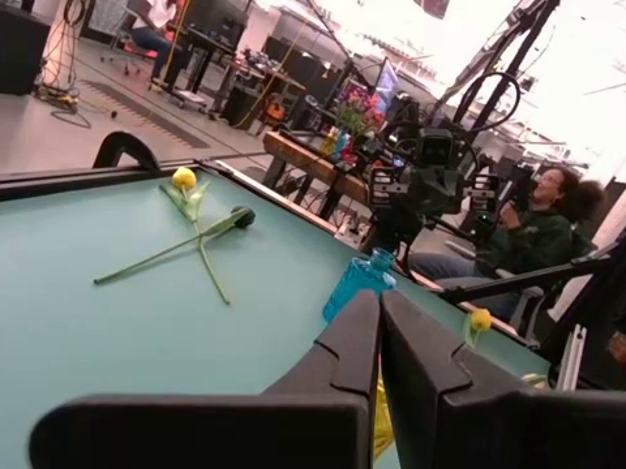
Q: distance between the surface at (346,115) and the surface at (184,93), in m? 3.88 m
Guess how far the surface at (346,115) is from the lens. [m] 2.12 m
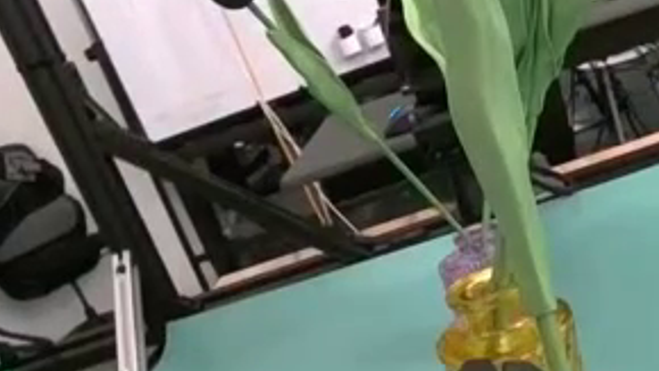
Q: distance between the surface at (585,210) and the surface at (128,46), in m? 3.77 m
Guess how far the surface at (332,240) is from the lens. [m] 0.80 m
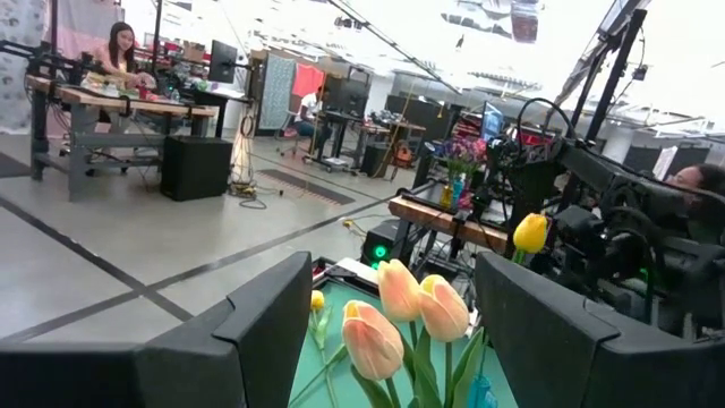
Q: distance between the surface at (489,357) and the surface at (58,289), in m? 2.24 m
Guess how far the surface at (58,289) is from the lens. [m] 1.93 m
